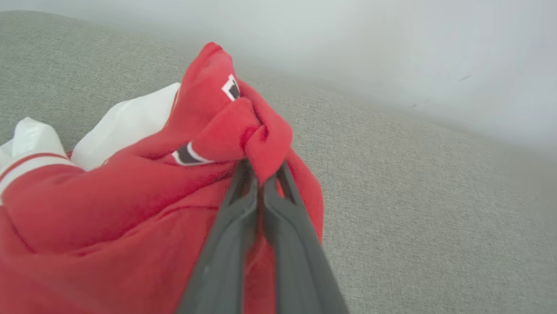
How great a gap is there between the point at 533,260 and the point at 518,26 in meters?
0.290

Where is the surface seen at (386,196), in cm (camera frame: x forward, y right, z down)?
(27.0, 9.4, 3.4)

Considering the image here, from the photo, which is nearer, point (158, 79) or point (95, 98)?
point (95, 98)

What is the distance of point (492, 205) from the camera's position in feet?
1.029

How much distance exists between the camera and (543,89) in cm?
47.0

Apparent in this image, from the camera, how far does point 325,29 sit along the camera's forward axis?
40.6 cm

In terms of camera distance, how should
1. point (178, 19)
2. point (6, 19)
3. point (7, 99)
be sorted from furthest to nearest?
point (178, 19) → point (6, 19) → point (7, 99)

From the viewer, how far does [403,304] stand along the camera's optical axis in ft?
0.741

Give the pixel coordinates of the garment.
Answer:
(124, 193)

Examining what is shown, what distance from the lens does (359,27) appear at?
1.314ft

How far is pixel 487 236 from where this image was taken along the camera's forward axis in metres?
0.289

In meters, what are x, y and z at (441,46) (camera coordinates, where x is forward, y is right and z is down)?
(0.418, 0.230, -0.155)

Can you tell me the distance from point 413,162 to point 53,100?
0.328 meters

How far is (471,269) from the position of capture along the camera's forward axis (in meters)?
0.262

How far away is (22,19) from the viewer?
261 mm

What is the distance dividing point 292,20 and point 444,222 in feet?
0.983

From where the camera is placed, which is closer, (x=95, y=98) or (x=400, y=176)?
(x=95, y=98)

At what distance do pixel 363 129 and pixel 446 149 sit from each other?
10.5cm
